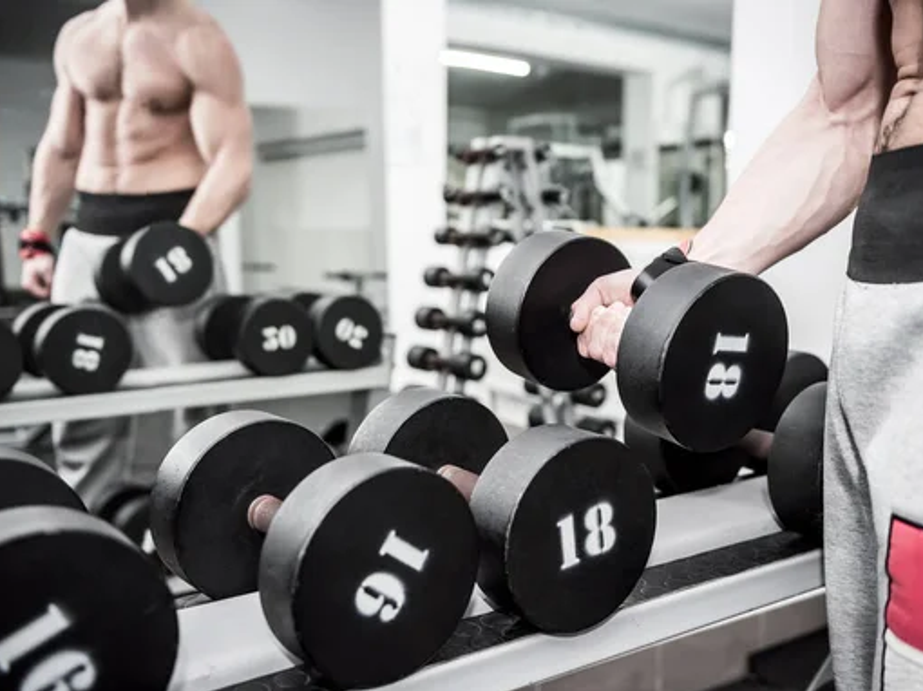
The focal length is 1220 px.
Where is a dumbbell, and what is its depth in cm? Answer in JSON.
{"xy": [317, 545], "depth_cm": 91.4}
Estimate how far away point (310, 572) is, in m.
0.91
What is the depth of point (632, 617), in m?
1.05
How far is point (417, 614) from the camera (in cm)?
95.5
